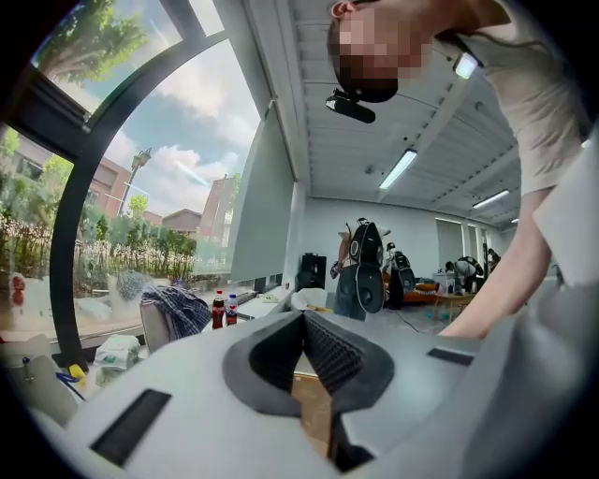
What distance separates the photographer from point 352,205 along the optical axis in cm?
371.5

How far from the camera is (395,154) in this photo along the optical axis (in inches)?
80.39

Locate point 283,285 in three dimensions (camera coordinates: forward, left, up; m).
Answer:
(2.485, 0.300, -0.807)

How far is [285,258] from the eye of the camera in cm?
261.9

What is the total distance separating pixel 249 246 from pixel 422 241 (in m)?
4.49

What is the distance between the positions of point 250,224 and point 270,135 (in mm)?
1021

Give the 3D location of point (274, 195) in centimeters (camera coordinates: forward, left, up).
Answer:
(171.0, 31.4, 57.6)

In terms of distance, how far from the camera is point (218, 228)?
818 millimetres

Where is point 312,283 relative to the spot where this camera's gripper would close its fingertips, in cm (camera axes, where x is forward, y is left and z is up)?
(275.6, -25.3, -83.6)

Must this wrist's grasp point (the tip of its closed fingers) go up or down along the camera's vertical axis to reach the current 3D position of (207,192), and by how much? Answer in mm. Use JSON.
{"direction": "up", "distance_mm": 331}

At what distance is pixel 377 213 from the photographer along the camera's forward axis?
3588 millimetres

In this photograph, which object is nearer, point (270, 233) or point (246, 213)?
point (246, 213)

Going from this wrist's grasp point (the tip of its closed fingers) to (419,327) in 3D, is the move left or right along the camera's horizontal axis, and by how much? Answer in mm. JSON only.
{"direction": "right", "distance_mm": 1706}

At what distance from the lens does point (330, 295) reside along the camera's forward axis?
2.10m

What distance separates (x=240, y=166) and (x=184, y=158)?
0.48 m

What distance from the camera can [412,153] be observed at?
5.071 feet

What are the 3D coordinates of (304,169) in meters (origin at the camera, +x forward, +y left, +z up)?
(2.638, -0.100, 1.442)

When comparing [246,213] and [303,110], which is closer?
[246,213]

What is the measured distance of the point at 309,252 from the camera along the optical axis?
3613mm

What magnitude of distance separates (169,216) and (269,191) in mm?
1136

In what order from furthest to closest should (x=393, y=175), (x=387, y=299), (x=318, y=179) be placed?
(x=318, y=179) > (x=387, y=299) > (x=393, y=175)

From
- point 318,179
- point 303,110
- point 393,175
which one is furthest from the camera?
point 318,179

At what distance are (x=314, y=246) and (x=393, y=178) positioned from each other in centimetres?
237.4

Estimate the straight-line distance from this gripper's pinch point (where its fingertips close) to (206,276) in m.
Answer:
0.87

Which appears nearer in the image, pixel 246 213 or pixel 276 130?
pixel 246 213

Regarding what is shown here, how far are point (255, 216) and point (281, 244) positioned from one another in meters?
1.11

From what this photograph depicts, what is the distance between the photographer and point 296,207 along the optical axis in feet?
9.21
